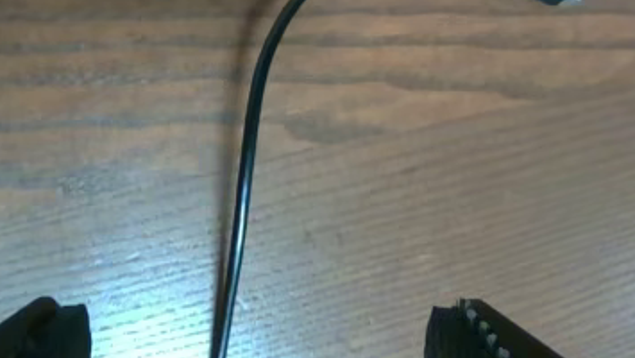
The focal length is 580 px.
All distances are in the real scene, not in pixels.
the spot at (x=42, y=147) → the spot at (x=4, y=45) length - 3 centimetres.
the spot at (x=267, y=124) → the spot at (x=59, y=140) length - 7 centimetres.
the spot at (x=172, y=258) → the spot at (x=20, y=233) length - 5 centimetres.
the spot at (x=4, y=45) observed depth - 17 centimetres.
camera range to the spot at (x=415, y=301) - 24 centimetres.
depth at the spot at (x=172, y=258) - 20 centimetres.
